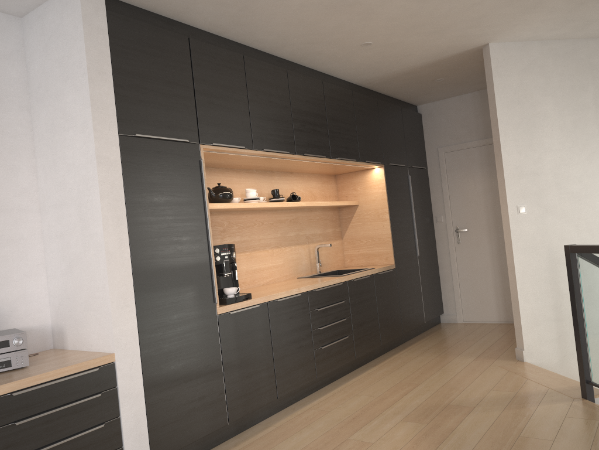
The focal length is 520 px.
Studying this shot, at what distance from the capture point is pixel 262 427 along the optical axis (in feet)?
11.4

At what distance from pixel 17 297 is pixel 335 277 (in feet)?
8.36

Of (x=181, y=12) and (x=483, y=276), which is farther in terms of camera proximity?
(x=483, y=276)

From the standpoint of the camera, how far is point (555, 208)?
14.6 ft

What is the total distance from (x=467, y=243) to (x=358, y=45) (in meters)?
3.04

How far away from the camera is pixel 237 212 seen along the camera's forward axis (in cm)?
441

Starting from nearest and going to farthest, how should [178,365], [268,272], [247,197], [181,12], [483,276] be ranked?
[178,365], [181,12], [247,197], [268,272], [483,276]

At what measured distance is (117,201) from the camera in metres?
2.77

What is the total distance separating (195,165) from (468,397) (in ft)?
8.05

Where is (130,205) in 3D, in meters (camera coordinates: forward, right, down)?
(2.84, -0.93, -0.11)

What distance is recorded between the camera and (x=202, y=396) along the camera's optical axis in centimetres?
312

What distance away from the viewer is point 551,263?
4.41m

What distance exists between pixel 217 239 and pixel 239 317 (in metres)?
0.93

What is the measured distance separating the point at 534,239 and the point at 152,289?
319cm

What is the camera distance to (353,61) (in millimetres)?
4506

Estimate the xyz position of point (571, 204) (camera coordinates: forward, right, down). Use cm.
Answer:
(446, 234, -18)

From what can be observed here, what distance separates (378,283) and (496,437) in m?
2.26

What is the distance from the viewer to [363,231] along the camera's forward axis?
18.4 feet

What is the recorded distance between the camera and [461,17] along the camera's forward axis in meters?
3.77

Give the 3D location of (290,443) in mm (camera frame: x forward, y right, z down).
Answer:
(3151, -55, 1327)

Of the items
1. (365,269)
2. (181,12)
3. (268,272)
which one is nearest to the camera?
(181,12)

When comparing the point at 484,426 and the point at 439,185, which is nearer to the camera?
the point at 484,426

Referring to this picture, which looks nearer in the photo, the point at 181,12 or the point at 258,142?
the point at 181,12
